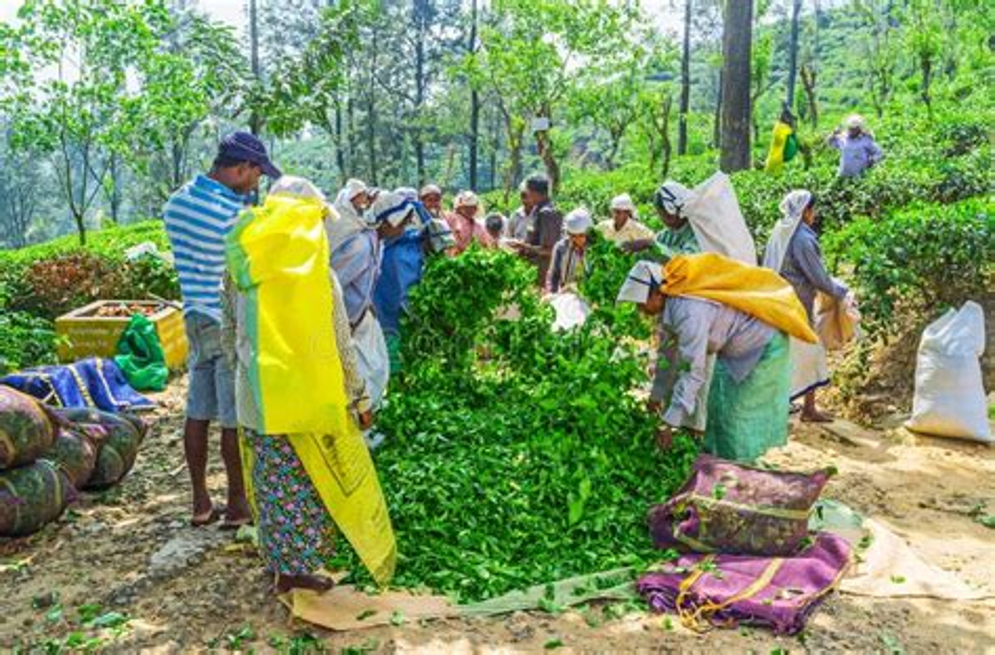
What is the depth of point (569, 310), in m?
5.859
